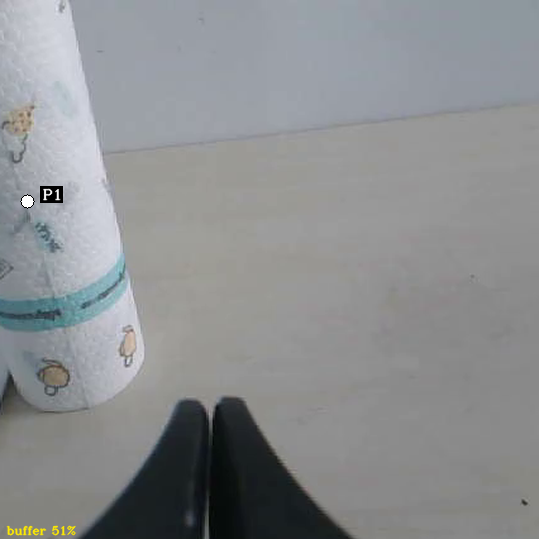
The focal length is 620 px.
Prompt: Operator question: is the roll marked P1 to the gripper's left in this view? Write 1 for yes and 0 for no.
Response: 1

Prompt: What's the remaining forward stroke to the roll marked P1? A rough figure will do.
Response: roughly 191 mm

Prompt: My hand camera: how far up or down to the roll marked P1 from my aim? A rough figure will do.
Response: up by 2 mm

